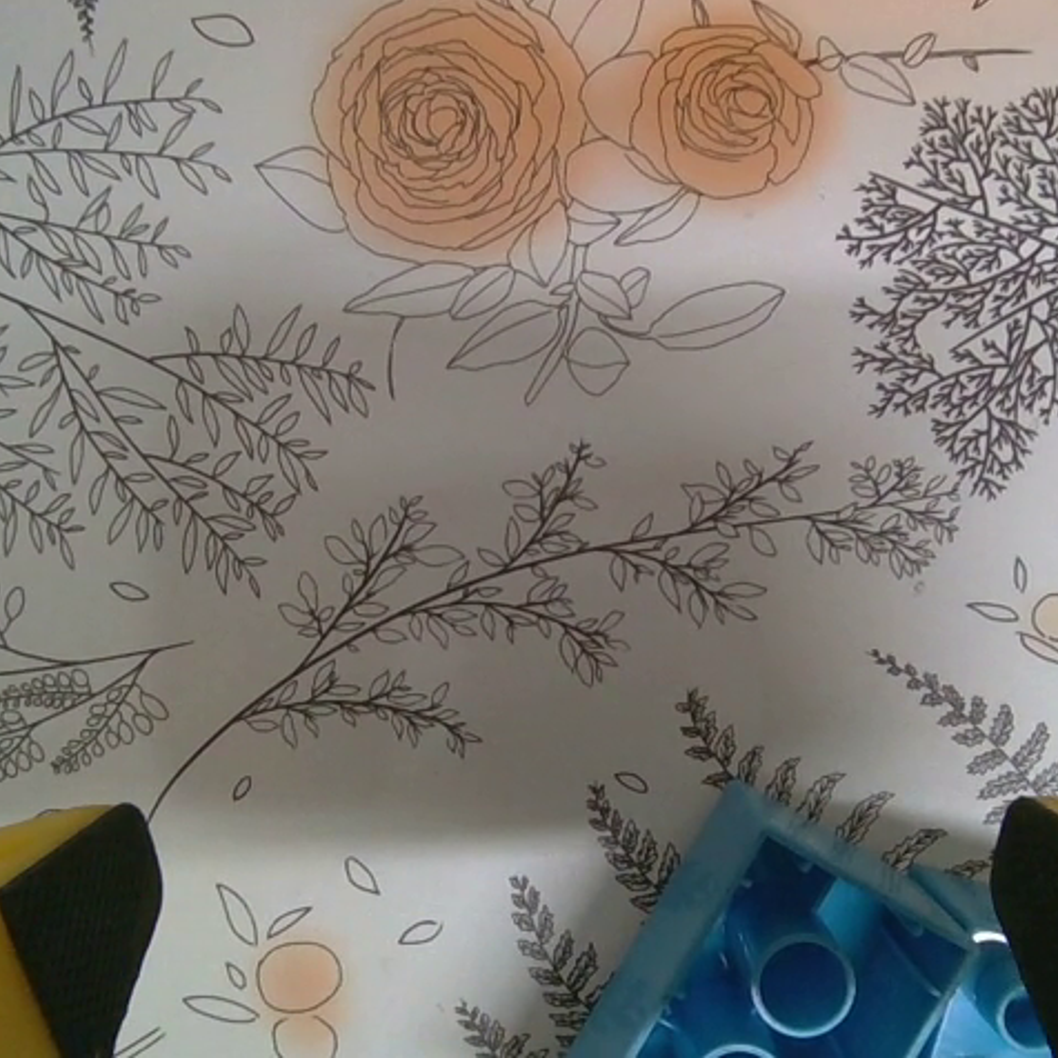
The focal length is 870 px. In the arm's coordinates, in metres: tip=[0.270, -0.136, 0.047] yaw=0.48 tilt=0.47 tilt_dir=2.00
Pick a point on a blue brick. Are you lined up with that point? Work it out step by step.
Blue brick: pixel (794, 979)
Spot straight below the gripper: (565, 761)
Gap right in the image ≈ 0.029 m
Gap up in the image ≈ -0.023 m
Image right, in the arm's axes = (cos(yaw), sin(yaw)) = (cos(0.48), sin(0.48)) = (0.887, 0.462)
Image up, in the arm's axes = (-sin(yaw), cos(yaw)) = (-0.462, 0.887)
Move = gap right · image right + gap up · image up = 0.029 · (0.887, 0.462) + (-0.023) · (-0.462, 0.887) = (0.036, -0.007) m
Goal = tip + move = (0.270, -0.136) + (0.036, -0.007) = (0.306, -0.143) m
Length of the move = √(0.036² + (-0.007)²) = 0.037 m
Lined up (within 0.02 m)? 0.037 ≥ 0.02, so no
